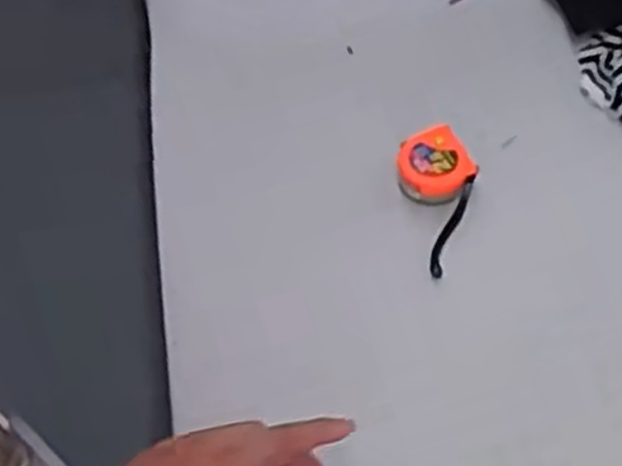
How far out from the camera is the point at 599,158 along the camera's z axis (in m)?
0.727

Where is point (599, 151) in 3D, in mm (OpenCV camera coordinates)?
(229, -65, 730)

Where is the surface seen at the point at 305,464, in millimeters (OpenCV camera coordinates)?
(-2, 138, 580)

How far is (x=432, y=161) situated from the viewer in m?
0.701

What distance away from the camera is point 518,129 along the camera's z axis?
747 mm

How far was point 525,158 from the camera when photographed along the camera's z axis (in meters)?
0.743

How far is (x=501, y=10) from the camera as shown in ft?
2.724

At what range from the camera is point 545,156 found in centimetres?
74.1

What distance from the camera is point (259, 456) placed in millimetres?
530

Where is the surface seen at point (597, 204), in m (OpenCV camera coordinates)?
(0.221, -0.022, 0.713)

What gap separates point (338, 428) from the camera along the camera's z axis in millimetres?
556

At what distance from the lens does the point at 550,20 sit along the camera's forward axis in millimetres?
810

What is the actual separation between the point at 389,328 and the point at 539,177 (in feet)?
0.734
